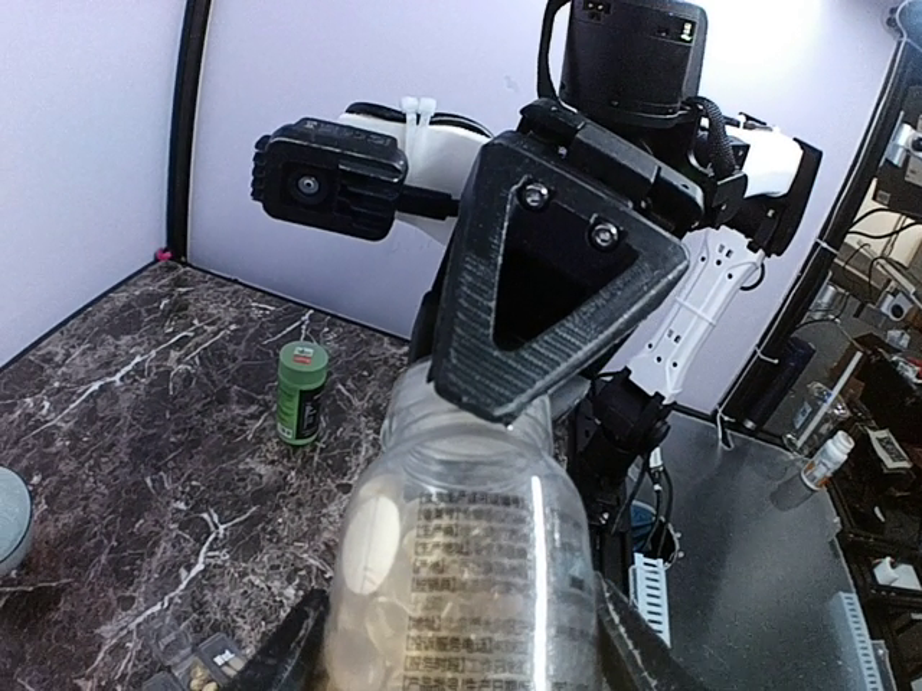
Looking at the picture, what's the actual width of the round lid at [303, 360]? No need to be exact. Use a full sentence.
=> The round lid at [303, 360] is roughly 47 mm across.
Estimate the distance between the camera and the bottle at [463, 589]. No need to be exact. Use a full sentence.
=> Looking through the camera, the bottle at [463, 589] is about 68 mm away.
